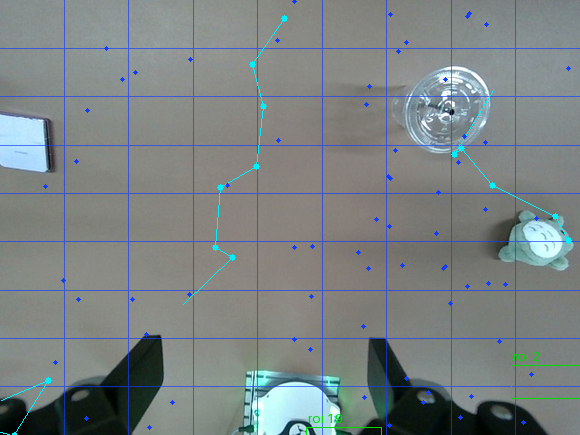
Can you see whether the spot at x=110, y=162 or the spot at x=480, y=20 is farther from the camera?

the spot at x=110, y=162

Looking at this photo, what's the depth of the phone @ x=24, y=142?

55.1cm

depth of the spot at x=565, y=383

73.2cm

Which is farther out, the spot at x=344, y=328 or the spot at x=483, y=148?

the spot at x=344, y=328

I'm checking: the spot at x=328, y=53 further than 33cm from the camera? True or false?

true

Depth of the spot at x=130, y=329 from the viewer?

69.6cm

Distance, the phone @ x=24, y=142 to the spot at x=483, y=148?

73.5cm

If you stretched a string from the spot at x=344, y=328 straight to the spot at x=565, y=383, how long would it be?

49.2cm

